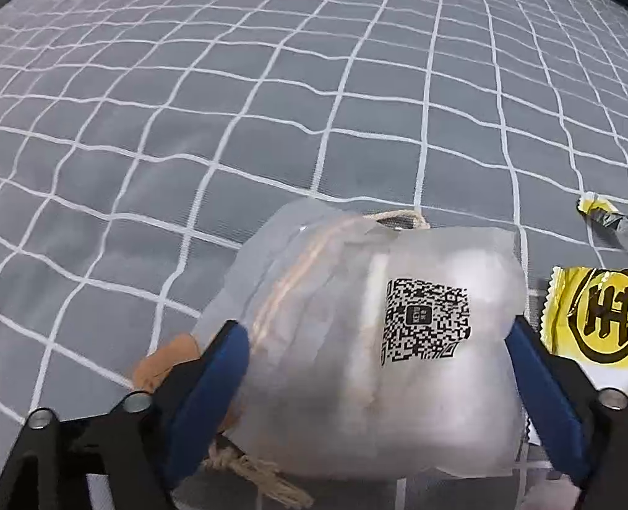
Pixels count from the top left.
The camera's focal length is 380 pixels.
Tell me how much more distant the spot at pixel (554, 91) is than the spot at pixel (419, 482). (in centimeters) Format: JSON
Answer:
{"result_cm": 11.7}
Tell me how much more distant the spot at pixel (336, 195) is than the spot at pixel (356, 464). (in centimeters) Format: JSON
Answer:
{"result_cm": 8.0}
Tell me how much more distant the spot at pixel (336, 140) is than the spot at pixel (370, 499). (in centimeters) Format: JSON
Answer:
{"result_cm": 7.8}
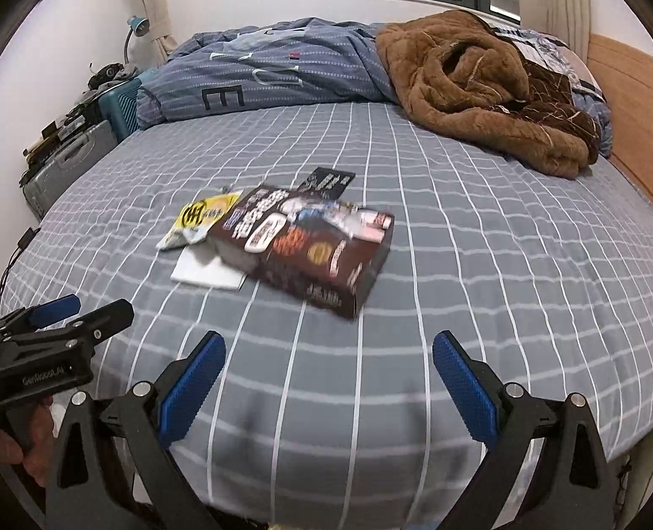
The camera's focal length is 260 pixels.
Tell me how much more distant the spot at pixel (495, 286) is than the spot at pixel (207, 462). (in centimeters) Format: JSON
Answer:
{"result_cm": 8.5}
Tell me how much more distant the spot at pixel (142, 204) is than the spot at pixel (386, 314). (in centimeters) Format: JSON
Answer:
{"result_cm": 15.5}
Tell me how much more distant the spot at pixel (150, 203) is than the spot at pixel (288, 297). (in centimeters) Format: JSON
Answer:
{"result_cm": 13.3}
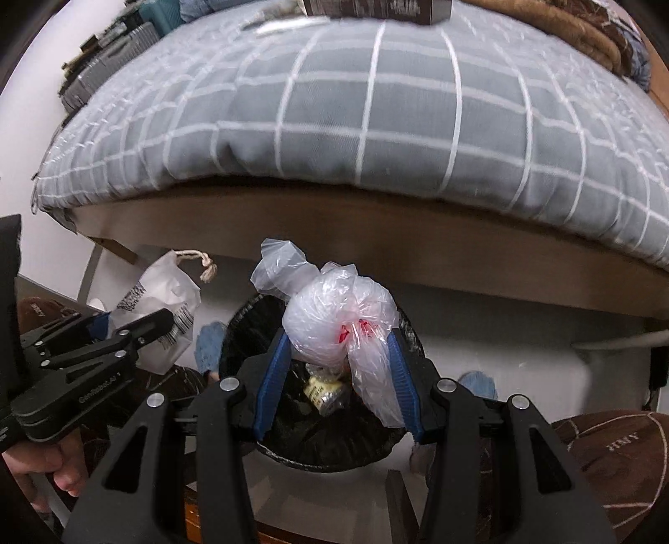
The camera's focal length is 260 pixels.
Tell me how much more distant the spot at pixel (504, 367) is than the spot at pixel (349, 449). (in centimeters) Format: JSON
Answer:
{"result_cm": 19.7}
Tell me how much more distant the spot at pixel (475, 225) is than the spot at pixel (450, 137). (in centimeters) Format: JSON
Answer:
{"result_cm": 7.1}
